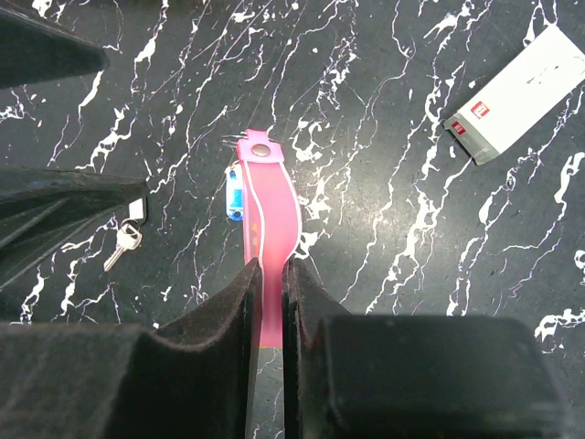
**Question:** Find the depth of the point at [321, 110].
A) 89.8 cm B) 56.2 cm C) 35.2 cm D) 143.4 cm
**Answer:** C

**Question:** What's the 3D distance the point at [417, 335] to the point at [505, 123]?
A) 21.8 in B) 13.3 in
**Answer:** B

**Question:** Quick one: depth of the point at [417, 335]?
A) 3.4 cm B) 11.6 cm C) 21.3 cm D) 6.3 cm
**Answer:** A

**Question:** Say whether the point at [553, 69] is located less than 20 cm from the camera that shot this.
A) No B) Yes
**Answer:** A

